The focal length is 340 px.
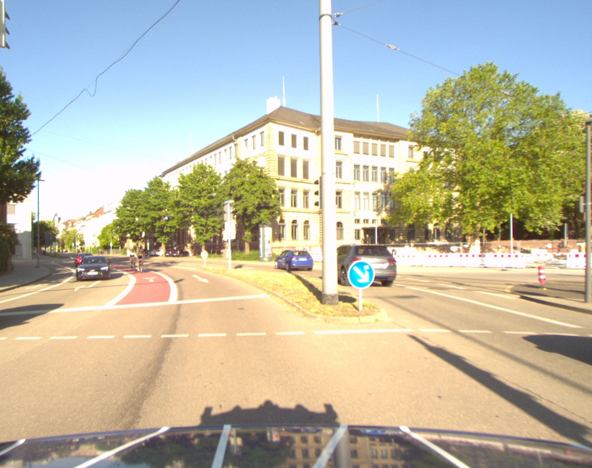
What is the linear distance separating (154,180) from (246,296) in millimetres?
59437

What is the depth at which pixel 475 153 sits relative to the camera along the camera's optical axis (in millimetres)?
38490

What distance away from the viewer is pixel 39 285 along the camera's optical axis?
53.2ft

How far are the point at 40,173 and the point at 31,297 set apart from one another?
19.4 metres

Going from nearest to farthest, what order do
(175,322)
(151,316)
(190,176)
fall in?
(175,322) < (151,316) < (190,176)

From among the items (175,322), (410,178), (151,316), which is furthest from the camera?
(410,178)

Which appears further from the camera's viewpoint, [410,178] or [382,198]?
[382,198]

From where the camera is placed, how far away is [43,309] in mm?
9106

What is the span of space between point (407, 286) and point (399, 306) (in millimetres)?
6044

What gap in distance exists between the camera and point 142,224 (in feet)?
237

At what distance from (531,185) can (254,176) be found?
29.1 m

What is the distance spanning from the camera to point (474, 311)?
31.7 feet

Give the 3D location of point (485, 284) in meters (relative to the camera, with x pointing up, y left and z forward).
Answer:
(-2.22, -7.85, 16.71)

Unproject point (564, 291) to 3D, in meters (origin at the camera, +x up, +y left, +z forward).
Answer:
(-2.15, -9.40, 14.64)

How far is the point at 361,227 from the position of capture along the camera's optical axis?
189 feet

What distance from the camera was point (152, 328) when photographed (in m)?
7.00

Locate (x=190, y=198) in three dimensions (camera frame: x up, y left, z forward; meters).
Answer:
(5.18, 15.45, 47.69)

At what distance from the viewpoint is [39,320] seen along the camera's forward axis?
7672mm

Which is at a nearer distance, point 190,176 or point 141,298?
point 141,298

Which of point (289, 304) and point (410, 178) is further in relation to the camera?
point (410, 178)

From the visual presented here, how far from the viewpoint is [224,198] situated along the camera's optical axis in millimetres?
39718

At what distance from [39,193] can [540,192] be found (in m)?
48.8

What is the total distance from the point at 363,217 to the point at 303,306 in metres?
50.1
